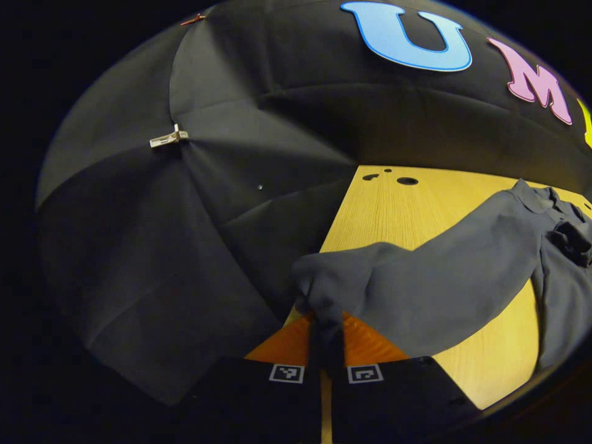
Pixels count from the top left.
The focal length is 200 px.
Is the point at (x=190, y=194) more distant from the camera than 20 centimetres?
Yes
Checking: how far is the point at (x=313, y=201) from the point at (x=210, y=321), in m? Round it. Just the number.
0.51
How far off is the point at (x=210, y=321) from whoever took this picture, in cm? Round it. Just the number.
46
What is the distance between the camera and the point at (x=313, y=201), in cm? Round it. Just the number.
58
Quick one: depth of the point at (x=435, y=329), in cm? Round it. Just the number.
11
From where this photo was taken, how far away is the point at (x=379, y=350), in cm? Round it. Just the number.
7
